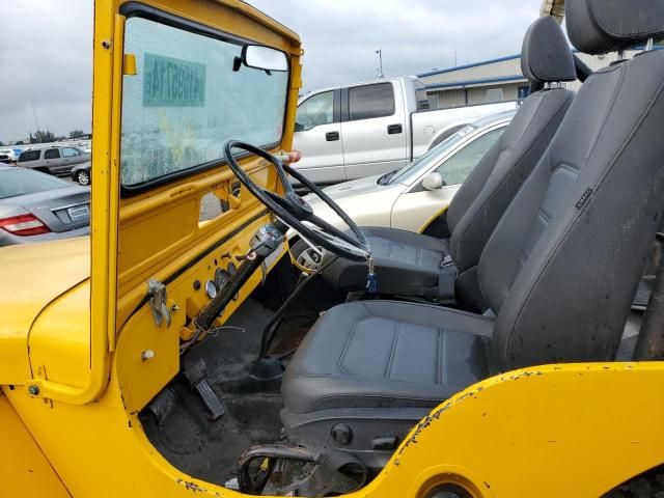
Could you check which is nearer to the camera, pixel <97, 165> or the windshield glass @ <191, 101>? That's pixel <97, 165>.
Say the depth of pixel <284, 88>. 3.44 m, roughly.
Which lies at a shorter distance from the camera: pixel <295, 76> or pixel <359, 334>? Pixel <359, 334> is nearer.
